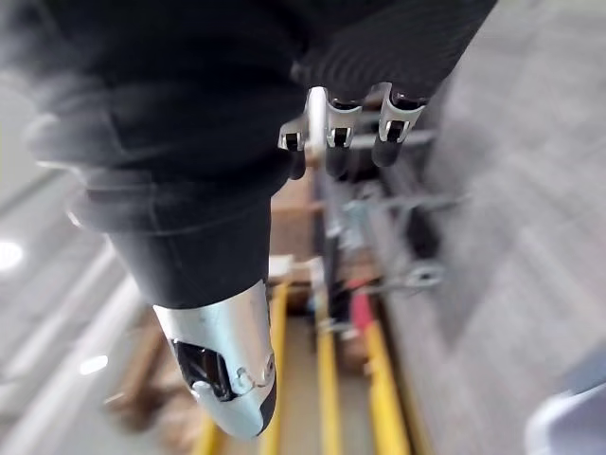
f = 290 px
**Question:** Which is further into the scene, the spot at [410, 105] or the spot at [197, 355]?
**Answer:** spot at [410, 105]

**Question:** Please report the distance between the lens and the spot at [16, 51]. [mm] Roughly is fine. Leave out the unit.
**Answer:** 40

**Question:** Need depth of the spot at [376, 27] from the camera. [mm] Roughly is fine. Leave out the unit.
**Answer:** 48

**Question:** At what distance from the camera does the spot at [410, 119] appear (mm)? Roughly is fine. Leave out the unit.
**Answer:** 138

